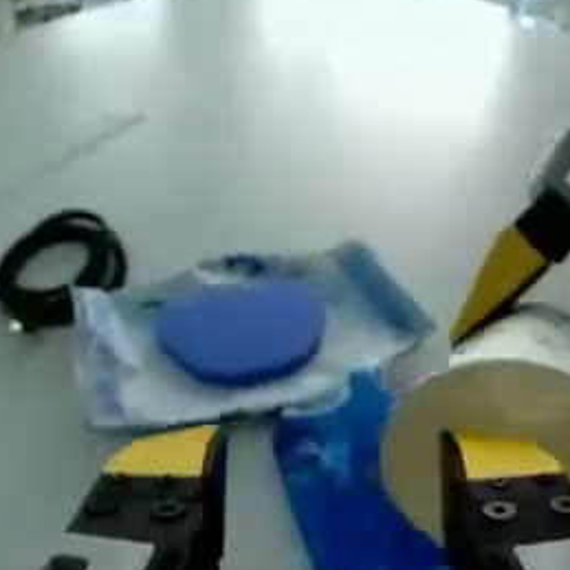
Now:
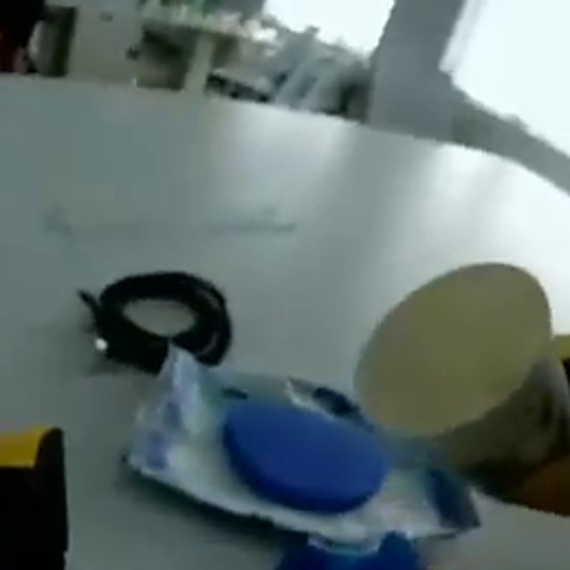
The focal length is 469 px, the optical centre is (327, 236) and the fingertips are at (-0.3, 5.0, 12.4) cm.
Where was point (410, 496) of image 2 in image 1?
[358, 326]
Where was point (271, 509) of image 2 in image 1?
[236, 399]
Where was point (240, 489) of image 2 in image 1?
[200, 394]
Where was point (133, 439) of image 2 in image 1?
[84, 398]
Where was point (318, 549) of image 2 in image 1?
[295, 417]
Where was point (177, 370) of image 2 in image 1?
[88, 310]
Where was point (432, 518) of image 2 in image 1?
[388, 338]
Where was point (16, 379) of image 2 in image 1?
out of view
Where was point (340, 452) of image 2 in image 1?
[274, 313]
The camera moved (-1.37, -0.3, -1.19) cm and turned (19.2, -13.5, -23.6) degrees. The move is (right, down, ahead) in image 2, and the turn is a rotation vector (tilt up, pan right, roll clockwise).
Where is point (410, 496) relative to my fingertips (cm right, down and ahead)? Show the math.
Same point in image 1: (358, 326)
Lens distortion: too large to triangulate
Estimated depth ≈ 26.2 cm
Right of the camera ≈ 5.3 cm
Down from the camera ≈ 16.6 cm
Offset = (right, down, depth) − fingertips = (5.3, 16.6, 26.2) − (-0.3, 5.0, 12.4) = (5.6, 11.6, 13.8) cm
Would the fingertips close on that exact spot? no
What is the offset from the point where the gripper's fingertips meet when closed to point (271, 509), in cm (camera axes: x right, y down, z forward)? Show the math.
Same point in image 1: (236, 399)
Lens distortion: too large to triangulate
Estimated depth ≈ 22.1 cm
Right of the camera ≈ -3.0 cm
Down from the camera ≈ 14.8 cm
Offset = (right, down, depth) − fingertips = (-3.0, 14.8, 22.1) − (-0.3, 5.0, 12.4) = (-2.7, 9.8, 9.7) cm
Would the fingertips close on that exact spot? no
